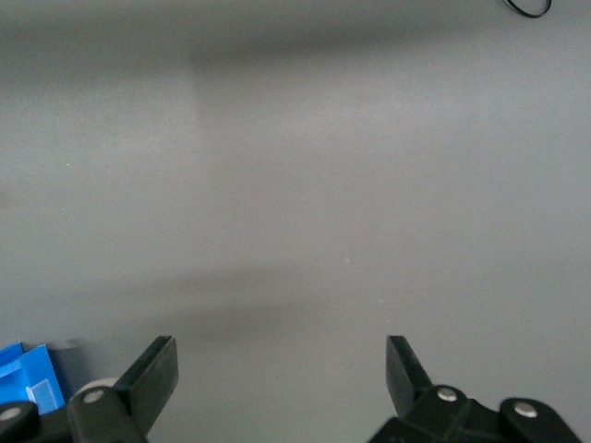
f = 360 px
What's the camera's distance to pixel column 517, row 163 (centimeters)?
53.6 cm
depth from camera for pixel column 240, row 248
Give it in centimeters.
56.0 cm
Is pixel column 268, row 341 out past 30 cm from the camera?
yes
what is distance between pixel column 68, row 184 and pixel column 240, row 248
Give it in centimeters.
28.1 cm
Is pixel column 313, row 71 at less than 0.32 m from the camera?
no
